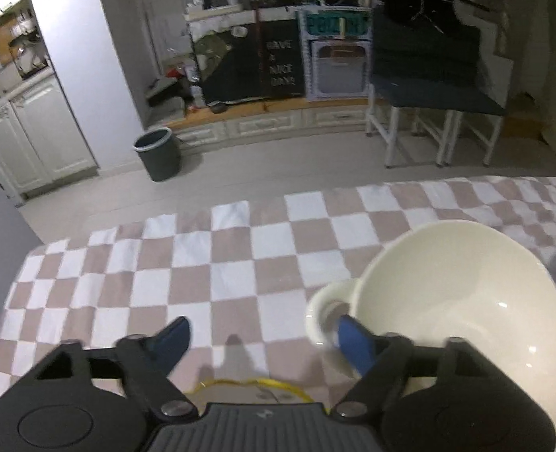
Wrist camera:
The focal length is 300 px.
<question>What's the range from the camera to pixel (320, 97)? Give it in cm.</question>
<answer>167.2 cm</answer>
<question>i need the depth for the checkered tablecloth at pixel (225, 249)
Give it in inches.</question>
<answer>10.8 in</answer>
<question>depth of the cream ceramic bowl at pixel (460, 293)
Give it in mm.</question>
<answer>197 mm</answer>
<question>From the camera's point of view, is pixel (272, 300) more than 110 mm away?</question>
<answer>Yes</answer>
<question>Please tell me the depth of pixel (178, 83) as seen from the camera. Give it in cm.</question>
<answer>174.5 cm</answer>
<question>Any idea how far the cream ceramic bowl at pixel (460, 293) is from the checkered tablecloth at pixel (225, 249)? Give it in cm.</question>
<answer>20.9 cm</answer>
